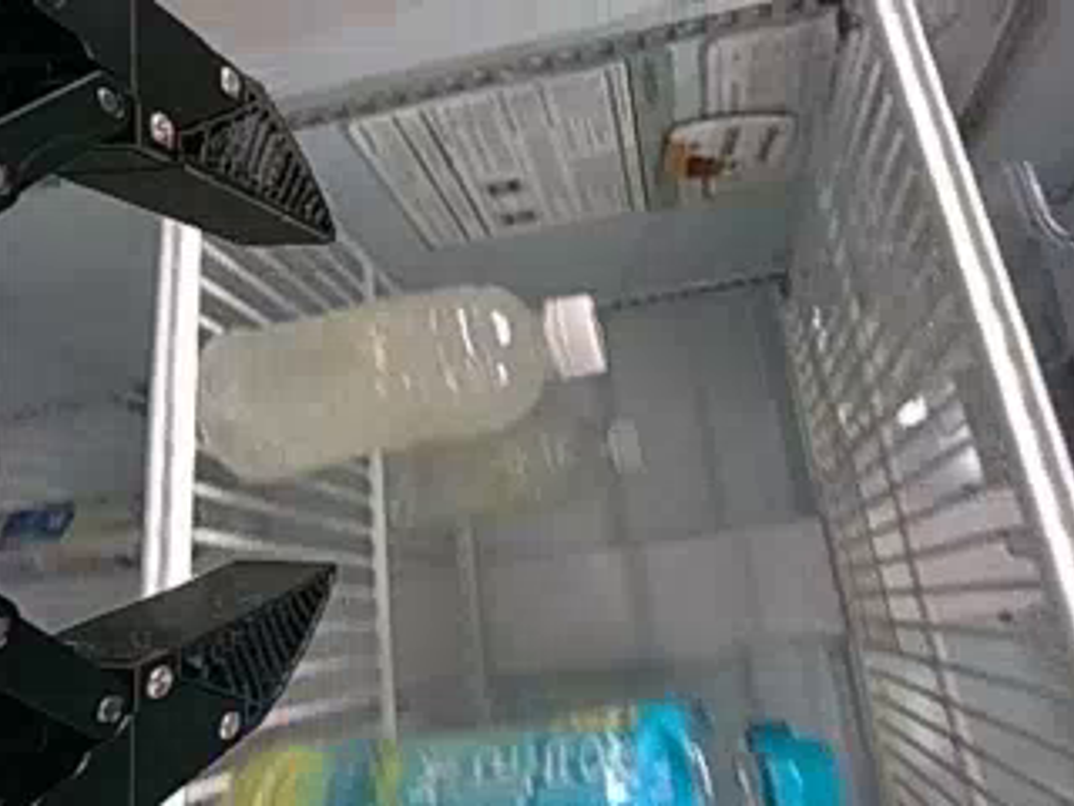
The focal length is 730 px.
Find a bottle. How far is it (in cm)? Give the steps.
Location: (401, 374)
Endpoints: (202, 418), (599, 331)
Size in the image = √((599 - 202)² + (418 - 331)²) = 406 px
Physical size ≈ 15.4 cm
Depth = focal length · physical size / size in the image = 730 · 15.4 / 406 = 27.7 cm
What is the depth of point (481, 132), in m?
0.372
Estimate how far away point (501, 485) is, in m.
0.418
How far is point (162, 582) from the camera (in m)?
0.241
